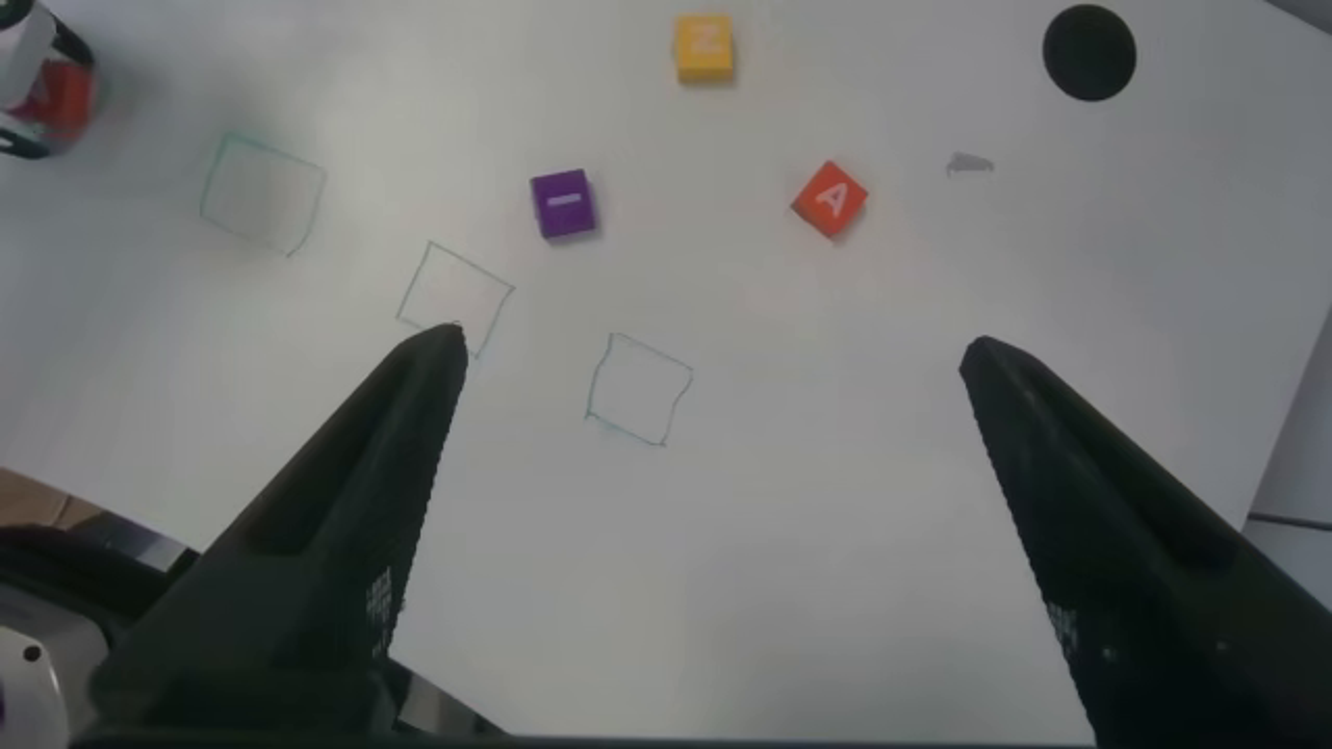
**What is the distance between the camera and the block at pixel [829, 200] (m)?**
~0.372 m.

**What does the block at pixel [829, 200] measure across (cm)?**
~3.0 cm.

